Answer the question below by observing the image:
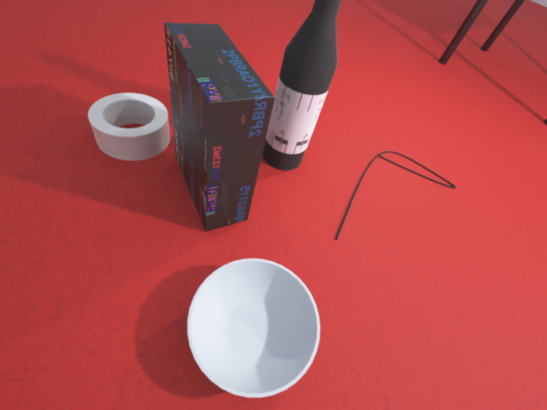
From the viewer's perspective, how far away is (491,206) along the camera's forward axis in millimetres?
570

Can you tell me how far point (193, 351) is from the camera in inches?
10.68

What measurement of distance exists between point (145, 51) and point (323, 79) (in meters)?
0.50

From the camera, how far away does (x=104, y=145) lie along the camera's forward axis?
1.455ft

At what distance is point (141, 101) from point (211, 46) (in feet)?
0.76

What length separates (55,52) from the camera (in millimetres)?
598

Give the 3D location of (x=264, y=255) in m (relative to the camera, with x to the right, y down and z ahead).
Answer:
(-0.012, 0.070, 0.402)

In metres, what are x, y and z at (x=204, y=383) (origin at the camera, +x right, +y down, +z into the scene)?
(-0.071, 0.184, 0.295)

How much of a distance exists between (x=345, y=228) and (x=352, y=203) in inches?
2.36

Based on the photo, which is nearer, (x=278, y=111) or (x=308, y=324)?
(x=308, y=324)

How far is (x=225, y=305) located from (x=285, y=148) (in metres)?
0.26

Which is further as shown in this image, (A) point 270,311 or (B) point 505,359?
(B) point 505,359

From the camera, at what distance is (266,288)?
0.36 metres

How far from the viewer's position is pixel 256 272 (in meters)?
0.35

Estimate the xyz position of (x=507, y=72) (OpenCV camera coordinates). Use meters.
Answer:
(0.890, -0.504, 1.093)

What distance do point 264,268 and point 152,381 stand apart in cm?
16.1

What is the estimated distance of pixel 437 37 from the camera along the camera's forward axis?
120.0 centimetres

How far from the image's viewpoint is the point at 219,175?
32.7cm

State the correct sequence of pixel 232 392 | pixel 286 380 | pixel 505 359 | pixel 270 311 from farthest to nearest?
1. pixel 505 359
2. pixel 270 311
3. pixel 286 380
4. pixel 232 392

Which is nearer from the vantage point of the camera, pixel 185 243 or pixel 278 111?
pixel 185 243

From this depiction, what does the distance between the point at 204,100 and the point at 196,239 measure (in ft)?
0.66

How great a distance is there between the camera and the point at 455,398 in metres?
0.34

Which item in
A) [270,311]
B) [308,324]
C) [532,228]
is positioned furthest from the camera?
[532,228]
